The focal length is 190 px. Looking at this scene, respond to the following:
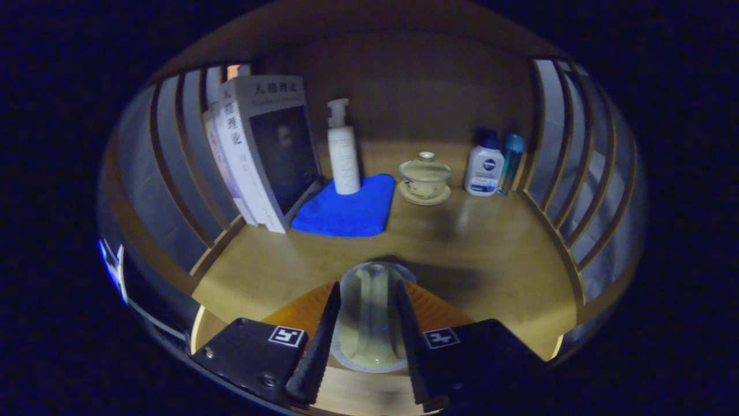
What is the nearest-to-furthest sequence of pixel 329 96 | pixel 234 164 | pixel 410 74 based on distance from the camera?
1. pixel 234 164
2. pixel 410 74
3. pixel 329 96

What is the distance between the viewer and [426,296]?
0.111 meters

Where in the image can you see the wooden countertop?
[491,260]

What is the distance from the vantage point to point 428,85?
0.714 ft

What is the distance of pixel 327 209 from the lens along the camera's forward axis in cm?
26.1

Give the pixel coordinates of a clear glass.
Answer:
(370,315)

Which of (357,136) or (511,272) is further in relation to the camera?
(357,136)

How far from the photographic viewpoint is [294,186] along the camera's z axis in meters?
0.276

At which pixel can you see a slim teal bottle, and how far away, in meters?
[510, 162], 0.253 meters

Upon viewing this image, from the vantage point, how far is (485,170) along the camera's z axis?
0.261 metres

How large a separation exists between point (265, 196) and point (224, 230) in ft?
0.413

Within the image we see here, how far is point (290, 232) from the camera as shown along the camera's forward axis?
10.04 inches

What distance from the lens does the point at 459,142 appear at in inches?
10.80

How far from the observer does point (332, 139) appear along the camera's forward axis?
26.2cm

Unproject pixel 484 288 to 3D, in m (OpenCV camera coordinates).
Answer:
(0.117, 0.094, 0.156)

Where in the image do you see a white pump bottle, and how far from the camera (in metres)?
(343,151), 0.272 metres

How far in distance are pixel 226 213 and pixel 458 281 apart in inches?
13.98

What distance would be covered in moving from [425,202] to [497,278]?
0.164 metres

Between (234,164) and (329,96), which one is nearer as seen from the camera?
(234,164)

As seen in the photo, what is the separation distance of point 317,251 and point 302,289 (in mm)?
64

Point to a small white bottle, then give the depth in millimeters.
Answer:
[484, 169], 261 millimeters

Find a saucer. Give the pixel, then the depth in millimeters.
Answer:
(432, 201), 274 millimeters

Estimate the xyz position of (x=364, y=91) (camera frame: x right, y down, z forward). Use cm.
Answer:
(-1.7, -22.2, 24.1)
